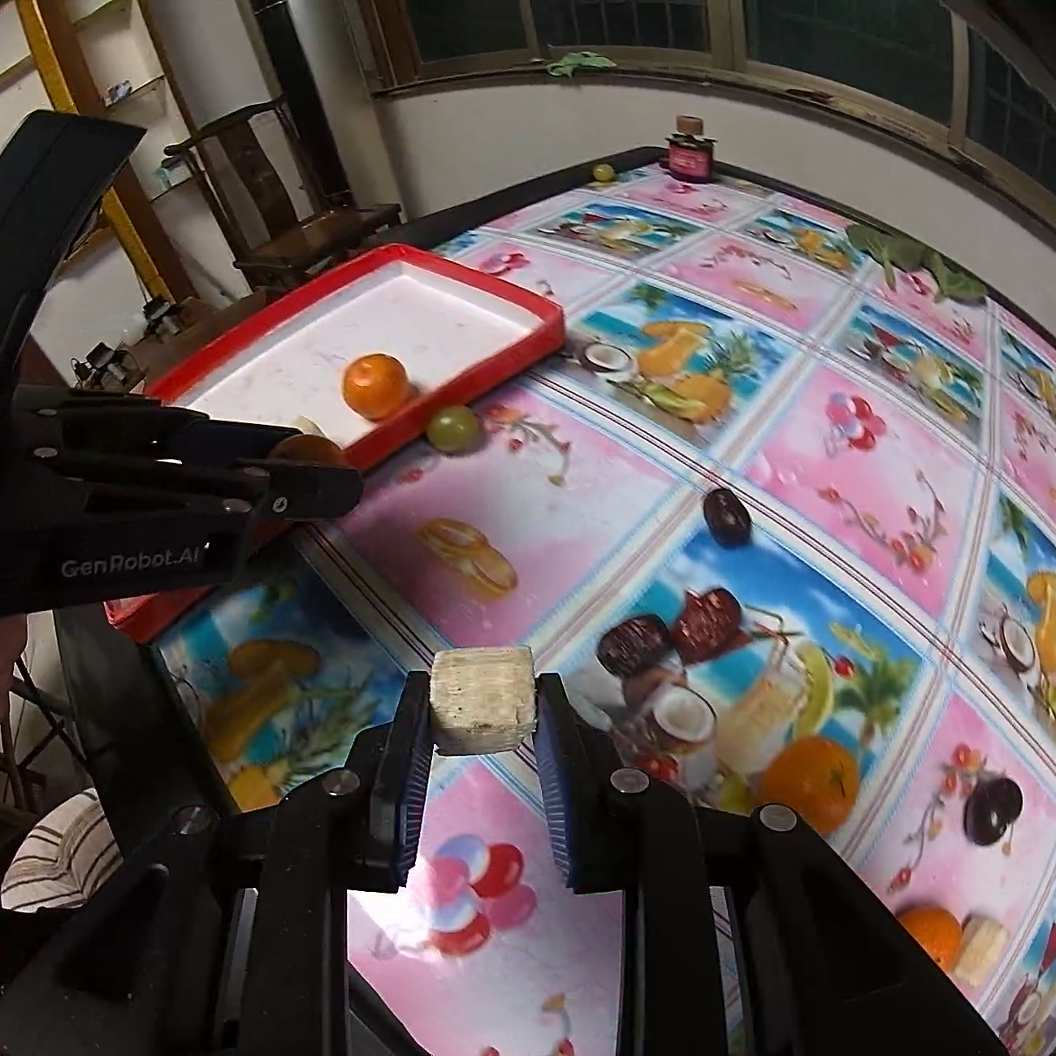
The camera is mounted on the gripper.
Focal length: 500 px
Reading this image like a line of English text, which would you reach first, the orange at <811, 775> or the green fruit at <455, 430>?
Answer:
the green fruit
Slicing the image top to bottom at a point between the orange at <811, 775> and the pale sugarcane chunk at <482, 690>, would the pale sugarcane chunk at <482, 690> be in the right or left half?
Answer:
left
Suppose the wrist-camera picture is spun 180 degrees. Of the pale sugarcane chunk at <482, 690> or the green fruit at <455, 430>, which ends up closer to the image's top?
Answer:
the pale sugarcane chunk
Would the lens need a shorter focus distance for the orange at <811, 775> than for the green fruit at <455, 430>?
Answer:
yes
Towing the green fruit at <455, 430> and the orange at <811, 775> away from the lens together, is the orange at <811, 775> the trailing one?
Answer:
yes
